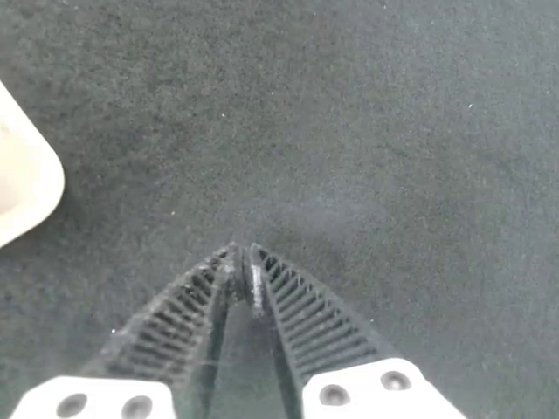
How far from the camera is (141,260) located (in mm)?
143

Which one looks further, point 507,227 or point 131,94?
point 507,227

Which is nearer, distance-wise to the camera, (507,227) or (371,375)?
(371,375)

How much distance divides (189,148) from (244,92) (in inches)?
1.28

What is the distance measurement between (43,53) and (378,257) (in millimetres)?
151

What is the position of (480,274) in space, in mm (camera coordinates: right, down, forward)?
(89, 31, 172)

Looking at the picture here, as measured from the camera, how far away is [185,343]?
0.090 metres

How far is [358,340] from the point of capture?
0.092 meters

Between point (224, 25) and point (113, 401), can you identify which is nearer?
point (113, 401)

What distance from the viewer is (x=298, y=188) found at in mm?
160

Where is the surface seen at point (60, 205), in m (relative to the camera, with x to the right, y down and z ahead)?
(-0.075, 0.001, 0.140)

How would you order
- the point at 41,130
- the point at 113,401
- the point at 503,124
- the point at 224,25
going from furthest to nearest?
the point at 503,124 > the point at 224,25 > the point at 41,130 > the point at 113,401

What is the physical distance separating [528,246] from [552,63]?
96 millimetres

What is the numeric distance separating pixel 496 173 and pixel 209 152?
0.130 meters

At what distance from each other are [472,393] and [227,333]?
0.104 m

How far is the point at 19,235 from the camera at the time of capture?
135 millimetres

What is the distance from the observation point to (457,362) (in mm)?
163

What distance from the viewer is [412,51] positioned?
18.3 centimetres

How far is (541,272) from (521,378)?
47 millimetres

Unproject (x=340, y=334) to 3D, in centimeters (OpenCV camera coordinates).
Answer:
(1.5, 3.1, 9.3)

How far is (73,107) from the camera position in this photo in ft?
0.481

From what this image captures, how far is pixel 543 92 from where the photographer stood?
196 millimetres

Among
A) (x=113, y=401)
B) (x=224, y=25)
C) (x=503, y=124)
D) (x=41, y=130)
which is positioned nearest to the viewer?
(x=113, y=401)
